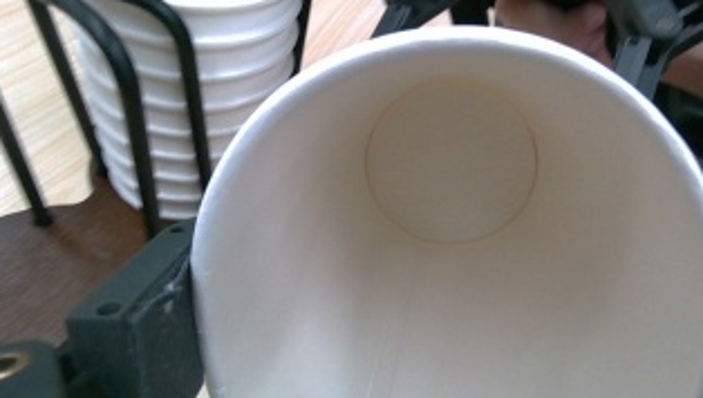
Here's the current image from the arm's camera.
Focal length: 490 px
- measured distance the surface at <645, 155> to the cup at <453, 273>: 7.5 cm
- the cup at <453, 273> z-depth: 13.5 cm
- distance from the surface at <406, 159> to the surface at <278, 74>: 10.2 cm
- the surface at <509, 195> distance to camera: 13.4 cm
- the surface at <509, 195> → the surface at <294, 128> length: 7.9 cm
